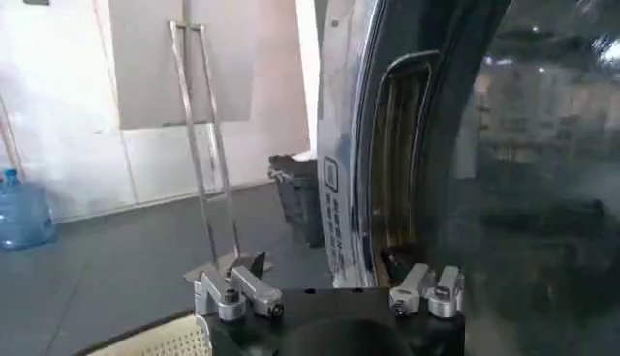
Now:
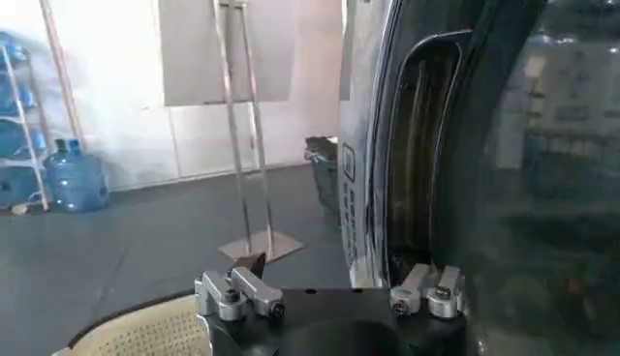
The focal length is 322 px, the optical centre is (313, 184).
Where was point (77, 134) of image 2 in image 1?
[14, 163]
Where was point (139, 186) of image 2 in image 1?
[90, 215]
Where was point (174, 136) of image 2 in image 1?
[129, 161]
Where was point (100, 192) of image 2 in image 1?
[44, 225]
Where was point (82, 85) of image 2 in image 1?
[22, 109]
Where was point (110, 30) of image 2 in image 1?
[54, 51]
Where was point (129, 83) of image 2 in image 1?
[77, 106]
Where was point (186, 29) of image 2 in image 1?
[142, 50]
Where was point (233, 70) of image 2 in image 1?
[193, 91]
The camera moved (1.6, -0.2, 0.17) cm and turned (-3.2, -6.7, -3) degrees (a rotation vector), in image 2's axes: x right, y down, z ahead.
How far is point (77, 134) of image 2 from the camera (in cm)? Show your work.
In image 1: (14, 163)
Lens distortion: small
Without the rotation = (14, 163) rotated by (3.2, 6.7, 3) degrees = (78, 134)
Disparity in x = 78 - 77 = 1 px, too small to triangulate
Depth by eye ≈ 248.8 cm
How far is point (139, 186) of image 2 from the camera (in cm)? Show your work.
In image 1: (90, 215)
Lens distortion: small
Without the rotation = (90, 215) rotated by (3.2, 6.7, 3) degrees = (142, 185)
Disparity in x = 142 - 139 = 3 px, too small to triangulate
Depth by eye ≈ 274.3 cm
